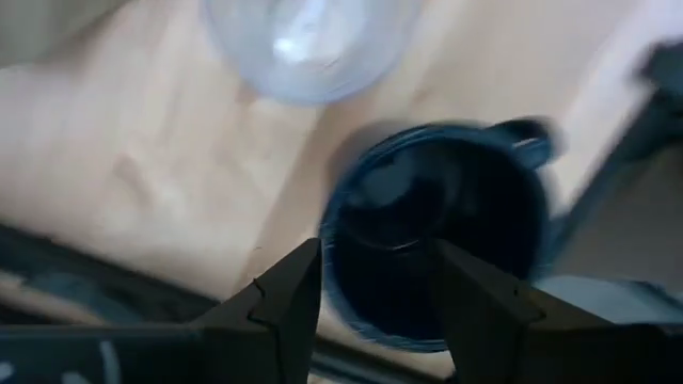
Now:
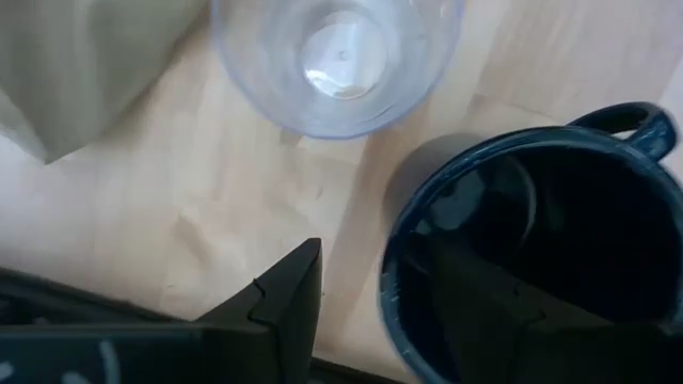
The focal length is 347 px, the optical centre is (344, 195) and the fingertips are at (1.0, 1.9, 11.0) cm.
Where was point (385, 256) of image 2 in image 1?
[322, 219]
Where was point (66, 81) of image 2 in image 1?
out of view
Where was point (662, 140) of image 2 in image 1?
[540, 152]
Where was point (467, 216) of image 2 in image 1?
[396, 190]
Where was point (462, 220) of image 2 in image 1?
[392, 196]
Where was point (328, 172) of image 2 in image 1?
[278, 136]
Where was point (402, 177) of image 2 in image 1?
[346, 150]
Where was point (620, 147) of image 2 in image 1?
[515, 153]
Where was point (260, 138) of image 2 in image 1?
[217, 92]
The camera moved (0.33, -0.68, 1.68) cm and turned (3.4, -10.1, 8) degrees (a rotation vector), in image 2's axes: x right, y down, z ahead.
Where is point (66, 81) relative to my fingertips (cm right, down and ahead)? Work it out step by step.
In image 1: out of view, so can't triangulate
Depth ≈ 16.3 cm
Right of the camera ≈ -13.3 cm
Down from the camera ≈ -5.4 cm
Offset = (right, down, depth) - fingertips = (-13.3, -5.4, 16.3) - (1.0, 1.9, 11.0) = (-14.3, -7.3, 5.3) cm
Would the fingertips close on that exact spot? no
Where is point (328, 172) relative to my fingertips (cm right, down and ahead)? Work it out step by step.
In image 1: (278, 136)
Lens distortion: small
Corrected for the turn = (278, 136) rotated by (-3.4, 10.1, -8) degrees = (334, 163)
Shift in y = 163 - 172 = -9 px, too small to triangulate
Depth ≈ 19.4 cm
Right of the camera = (x - centre x) × depth / focal length = (328 - 344) × 19.4 / 347 = -0.9 cm
Down from the camera = (y - centre y) × depth / focal length = (172 - 195) × 19.4 / 347 = -1.3 cm
Offset = (right, down, depth) - fingertips = (-0.9, -1.3, 19.4) - (1.0, 1.9, 11.0) = (-1.9, -3.2, 8.4) cm
Would the fingertips close on that exact spot? no
